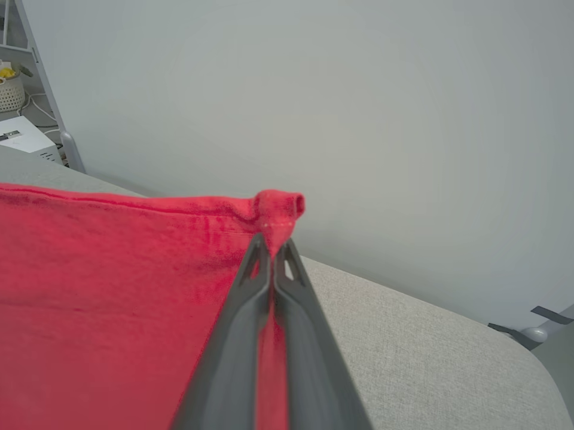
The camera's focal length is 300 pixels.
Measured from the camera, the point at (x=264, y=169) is 22.6 inches away.
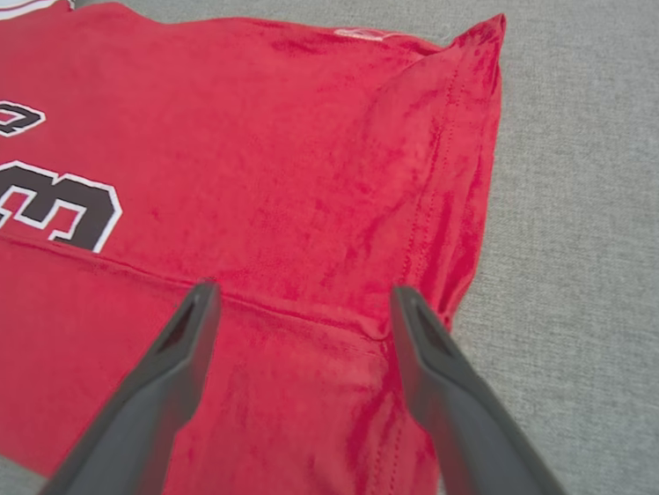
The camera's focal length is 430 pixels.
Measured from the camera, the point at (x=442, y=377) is 3.2 inches away.
